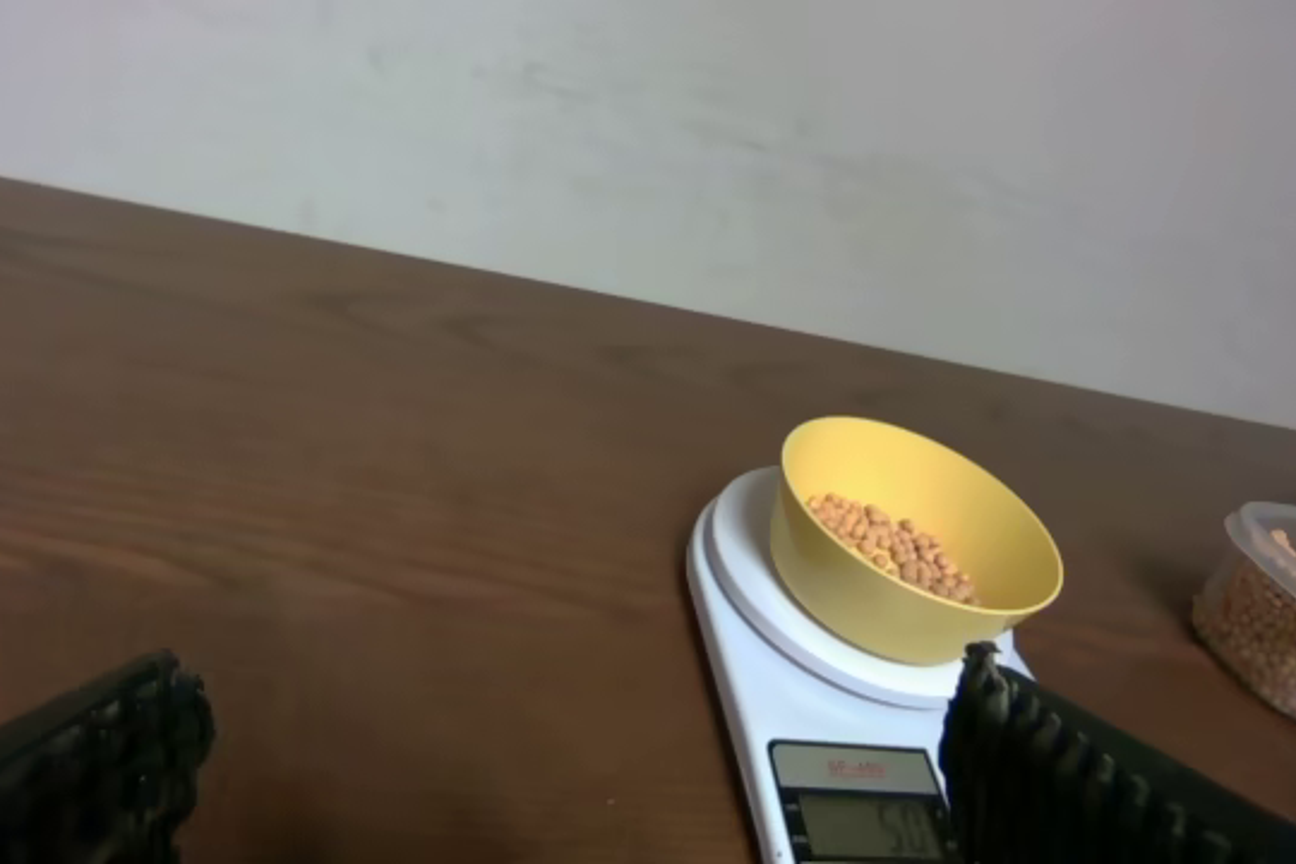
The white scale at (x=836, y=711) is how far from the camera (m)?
Roughly 0.294m
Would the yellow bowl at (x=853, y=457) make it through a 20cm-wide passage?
Yes
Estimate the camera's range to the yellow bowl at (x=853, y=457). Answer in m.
Roughly 0.369m
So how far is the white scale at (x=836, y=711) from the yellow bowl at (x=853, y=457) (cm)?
Roughly 12.4cm
